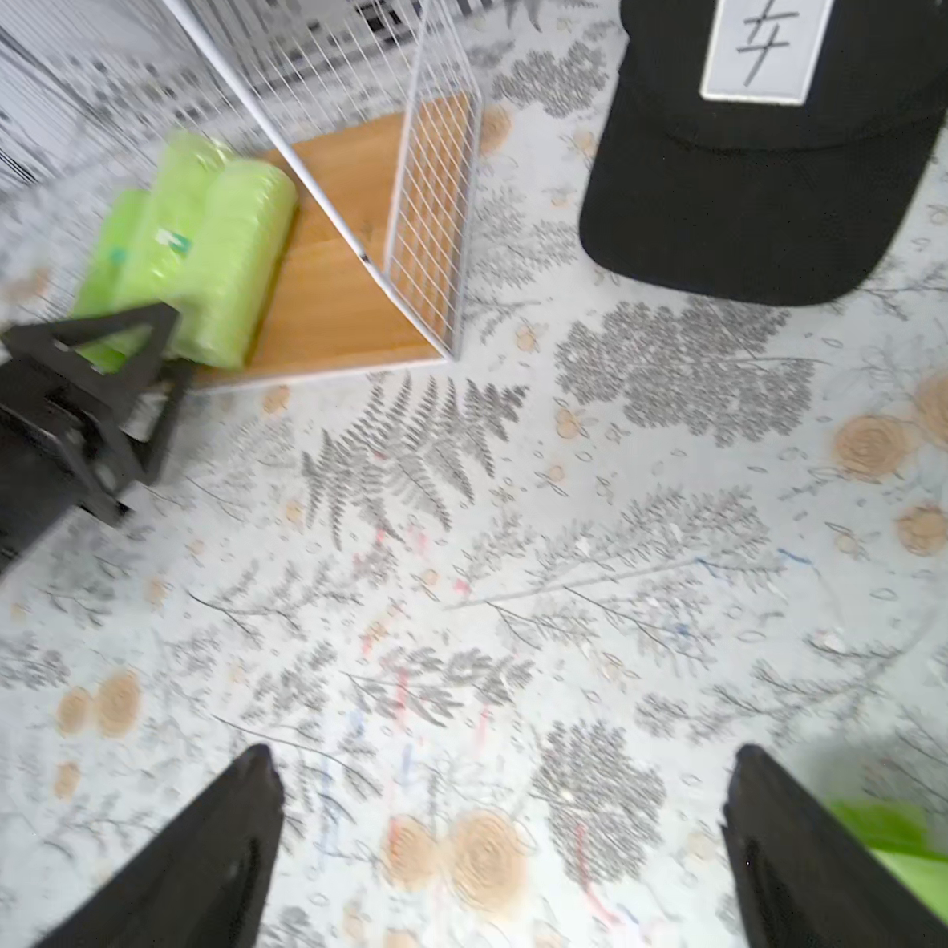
The green roll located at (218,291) is out of line with the gripper, and to fix that it must be moved in the image to the right.
To reach the green roll, the black cap located at (743,200) would have to move horizontally in the image, toward the left.
best vertical move in the frame to get closer to the green roll: up
Gripper direction (vertical, image) to get away from the black cap located at (743,200): down.
